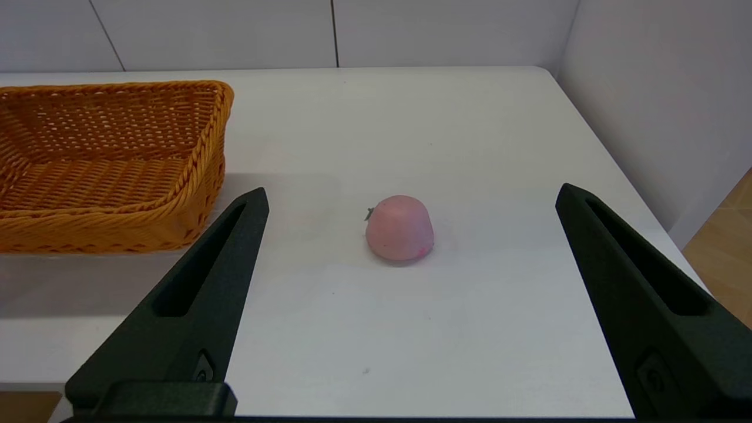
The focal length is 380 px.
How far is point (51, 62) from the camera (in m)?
0.670
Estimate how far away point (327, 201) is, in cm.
38.9
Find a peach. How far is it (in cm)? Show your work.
Pixel: (400, 228)
Opposite edges: (366, 240), (430, 221)
Span in the image = √((430 - 366)² + (240 - 221)²) = 67 px
Physical span ≈ 5.7 cm
Distance = focal length · physical span / span in the image = 380 · 5.7 / 67 = 32.3 cm
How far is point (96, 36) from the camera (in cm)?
63.4
